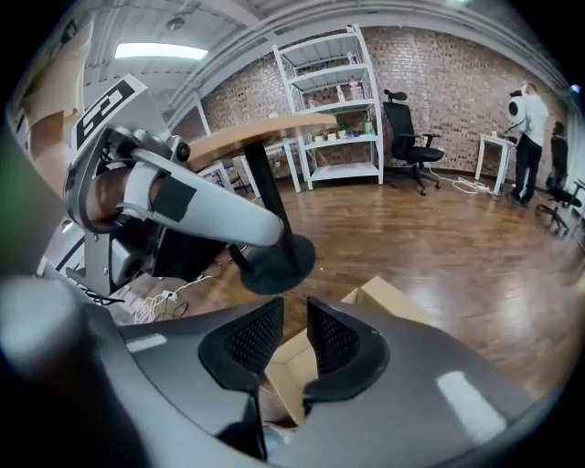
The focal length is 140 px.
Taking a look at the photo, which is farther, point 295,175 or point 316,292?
point 295,175

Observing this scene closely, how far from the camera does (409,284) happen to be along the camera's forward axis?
1.860 ft

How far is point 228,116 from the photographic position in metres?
2.23

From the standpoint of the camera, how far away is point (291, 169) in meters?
1.81

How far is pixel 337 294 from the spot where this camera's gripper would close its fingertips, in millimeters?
660

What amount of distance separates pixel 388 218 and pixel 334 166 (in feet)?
4.67

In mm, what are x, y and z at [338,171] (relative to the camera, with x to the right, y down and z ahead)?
(649, -835, 1823)

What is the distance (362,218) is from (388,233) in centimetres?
27.7

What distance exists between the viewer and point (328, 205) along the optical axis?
56.99 inches

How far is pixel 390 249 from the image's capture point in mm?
780

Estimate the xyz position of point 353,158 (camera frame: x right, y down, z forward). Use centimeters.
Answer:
(100.7, -119.4, 204.6)

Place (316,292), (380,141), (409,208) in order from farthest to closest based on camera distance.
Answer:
(380,141) > (409,208) > (316,292)

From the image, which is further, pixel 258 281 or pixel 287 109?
pixel 287 109

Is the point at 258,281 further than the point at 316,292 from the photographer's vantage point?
Yes

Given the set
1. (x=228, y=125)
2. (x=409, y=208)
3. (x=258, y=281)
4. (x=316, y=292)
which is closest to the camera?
(x=316, y=292)

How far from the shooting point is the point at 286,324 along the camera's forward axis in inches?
23.38

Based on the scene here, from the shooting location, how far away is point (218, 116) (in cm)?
228.0

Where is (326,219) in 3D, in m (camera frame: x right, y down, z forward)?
(0.307, -0.091, 1.230)

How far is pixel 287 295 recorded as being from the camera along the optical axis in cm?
72.2

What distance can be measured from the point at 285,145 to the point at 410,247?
1718mm

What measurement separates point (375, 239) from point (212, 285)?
123.0cm

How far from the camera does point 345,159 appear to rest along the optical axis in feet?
6.91

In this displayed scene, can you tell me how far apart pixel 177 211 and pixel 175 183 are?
0.072ft

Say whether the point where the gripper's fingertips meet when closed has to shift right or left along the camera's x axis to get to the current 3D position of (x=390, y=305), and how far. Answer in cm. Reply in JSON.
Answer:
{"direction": "right", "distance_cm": 33.3}

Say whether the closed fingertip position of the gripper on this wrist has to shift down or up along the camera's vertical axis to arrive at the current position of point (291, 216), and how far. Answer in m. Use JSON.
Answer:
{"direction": "up", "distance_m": 0.197}

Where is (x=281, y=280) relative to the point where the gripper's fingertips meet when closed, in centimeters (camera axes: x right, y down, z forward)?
(-6.2, 26.0, 71.3)

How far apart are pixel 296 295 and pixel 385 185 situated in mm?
1736
